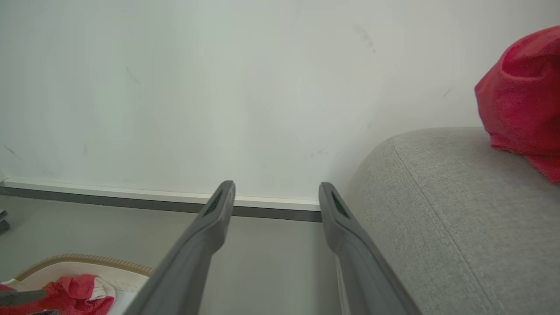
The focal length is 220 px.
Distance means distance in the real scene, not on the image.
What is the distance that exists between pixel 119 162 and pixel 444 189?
65.6 cm

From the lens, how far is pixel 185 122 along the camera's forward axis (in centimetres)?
45.4

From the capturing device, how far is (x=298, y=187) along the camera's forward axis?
52.9cm

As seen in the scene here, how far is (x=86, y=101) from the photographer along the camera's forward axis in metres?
0.445

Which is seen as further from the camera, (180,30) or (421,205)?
(180,30)

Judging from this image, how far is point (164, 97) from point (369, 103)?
0.401 m

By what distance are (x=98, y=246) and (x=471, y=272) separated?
26.67 inches

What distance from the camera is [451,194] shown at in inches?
6.93

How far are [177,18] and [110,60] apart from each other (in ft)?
0.543

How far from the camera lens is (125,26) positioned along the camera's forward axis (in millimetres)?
355

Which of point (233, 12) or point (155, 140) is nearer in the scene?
point (233, 12)

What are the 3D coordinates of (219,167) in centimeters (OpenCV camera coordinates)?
(-14.2, -1.6, 51.6)

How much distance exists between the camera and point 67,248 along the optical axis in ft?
1.599

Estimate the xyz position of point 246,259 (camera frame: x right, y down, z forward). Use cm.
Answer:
(-7.3, 19.6, 48.8)

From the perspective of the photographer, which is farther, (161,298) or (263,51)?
(263,51)

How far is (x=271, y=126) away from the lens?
0.440 metres

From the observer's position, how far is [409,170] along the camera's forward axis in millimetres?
221
